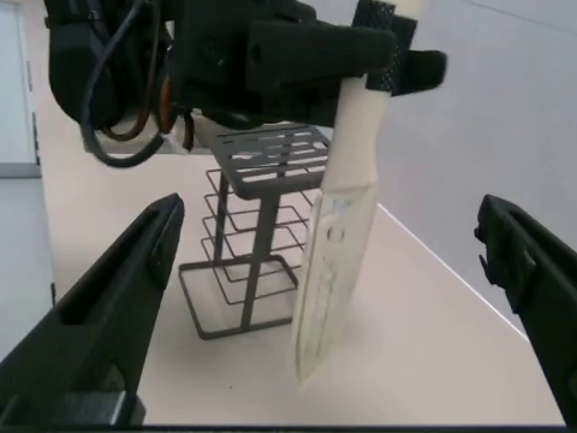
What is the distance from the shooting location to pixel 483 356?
49.0 centimetres

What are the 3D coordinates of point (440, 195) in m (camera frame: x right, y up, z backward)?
(0.263, 0.036, -0.670)

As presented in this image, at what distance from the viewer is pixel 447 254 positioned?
0.640 metres

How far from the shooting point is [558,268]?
0.286 ft

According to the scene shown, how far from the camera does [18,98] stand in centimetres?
155.6

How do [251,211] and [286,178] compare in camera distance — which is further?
[251,211]

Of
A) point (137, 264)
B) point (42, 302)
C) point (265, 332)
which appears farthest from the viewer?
point (42, 302)

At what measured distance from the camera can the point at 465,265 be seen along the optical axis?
2.011 feet

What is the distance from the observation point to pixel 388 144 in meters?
0.783

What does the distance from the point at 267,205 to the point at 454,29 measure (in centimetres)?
49.5

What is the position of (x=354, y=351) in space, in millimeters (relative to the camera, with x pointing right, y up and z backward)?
(75, -157, -451)

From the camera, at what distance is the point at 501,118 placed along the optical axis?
0.554m

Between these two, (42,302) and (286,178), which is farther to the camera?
(42,302)

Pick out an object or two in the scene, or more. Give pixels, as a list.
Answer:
- knife (339, 257)
- wire cutlery rack (249, 241)

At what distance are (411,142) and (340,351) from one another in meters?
0.440

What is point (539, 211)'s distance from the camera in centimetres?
51.1

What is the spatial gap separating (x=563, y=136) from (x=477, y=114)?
137 mm

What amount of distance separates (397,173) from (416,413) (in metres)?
0.473
